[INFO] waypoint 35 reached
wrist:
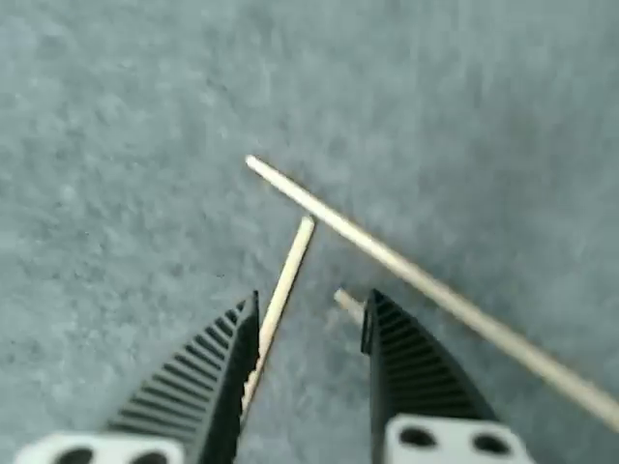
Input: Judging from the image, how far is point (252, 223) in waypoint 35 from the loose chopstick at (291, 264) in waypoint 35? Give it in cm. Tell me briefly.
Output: It comes to 2.0 cm.
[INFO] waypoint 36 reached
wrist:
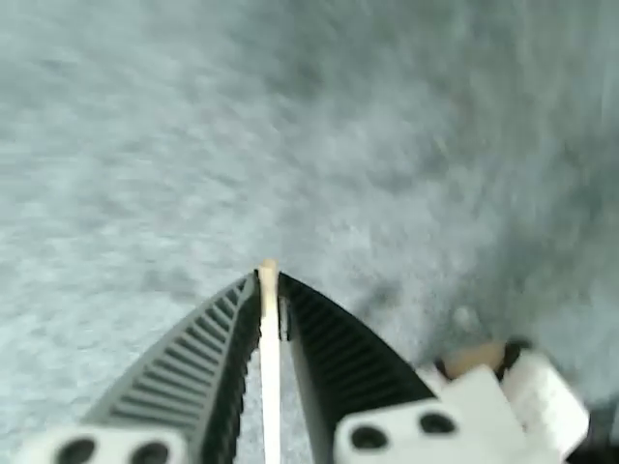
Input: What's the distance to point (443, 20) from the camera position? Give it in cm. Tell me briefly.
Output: Roughly 14.4 cm.
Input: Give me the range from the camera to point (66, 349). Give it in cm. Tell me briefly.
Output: I'd say 20.9 cm.
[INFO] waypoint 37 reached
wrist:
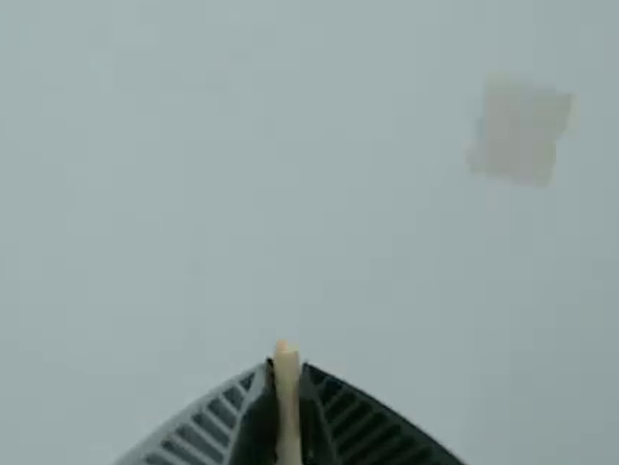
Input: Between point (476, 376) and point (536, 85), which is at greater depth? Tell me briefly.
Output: Looks like point (476, 376).
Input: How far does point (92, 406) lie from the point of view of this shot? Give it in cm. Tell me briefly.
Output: Depth: 40.4 cm.
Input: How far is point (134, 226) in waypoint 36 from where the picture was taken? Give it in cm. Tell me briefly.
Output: Maybe 17.4 cm.
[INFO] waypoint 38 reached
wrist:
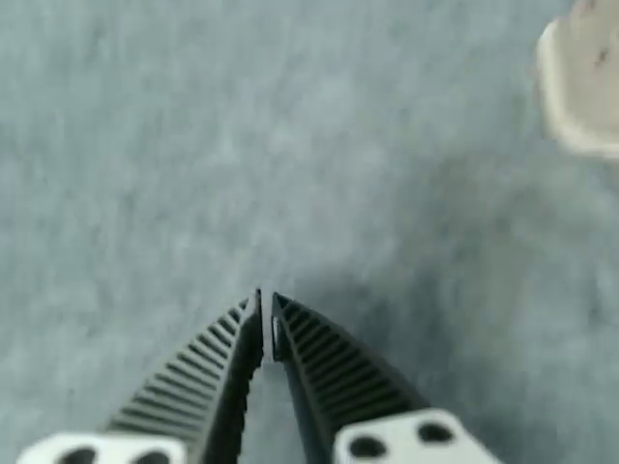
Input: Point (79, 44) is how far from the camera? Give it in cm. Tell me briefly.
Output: The depth is 15.3 cm.
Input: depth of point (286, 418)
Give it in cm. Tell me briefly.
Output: 13.7 cm, roughly.
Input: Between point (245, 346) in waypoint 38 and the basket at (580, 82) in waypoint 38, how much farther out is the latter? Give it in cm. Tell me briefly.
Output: Around 4.6 cm, I think.
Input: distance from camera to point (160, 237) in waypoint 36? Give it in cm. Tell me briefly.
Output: That's 17.9 cm.
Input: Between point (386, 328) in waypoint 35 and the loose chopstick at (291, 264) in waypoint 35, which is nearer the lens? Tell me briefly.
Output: Going with point (386, 328) in waypoint 35.
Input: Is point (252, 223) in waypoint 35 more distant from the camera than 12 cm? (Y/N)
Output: Y
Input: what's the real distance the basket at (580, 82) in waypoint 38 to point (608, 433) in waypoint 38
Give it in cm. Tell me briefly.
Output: I get 11.7 cm.
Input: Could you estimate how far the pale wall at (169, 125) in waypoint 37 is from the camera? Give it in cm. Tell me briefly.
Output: The depth is 34.4 cm.
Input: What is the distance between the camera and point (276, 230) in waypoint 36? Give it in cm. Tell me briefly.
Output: Its depth is about 18.3 cm.
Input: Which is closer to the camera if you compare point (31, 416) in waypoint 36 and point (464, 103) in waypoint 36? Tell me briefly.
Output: Point (464, 103) in waypoint 36.
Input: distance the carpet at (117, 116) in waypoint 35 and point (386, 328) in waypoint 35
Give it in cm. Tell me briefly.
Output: My estimate is 12.5 cm.
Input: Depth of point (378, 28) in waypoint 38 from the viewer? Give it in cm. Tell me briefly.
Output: The camera is 15.7 cm from point (378, 28) in waypoint 38.
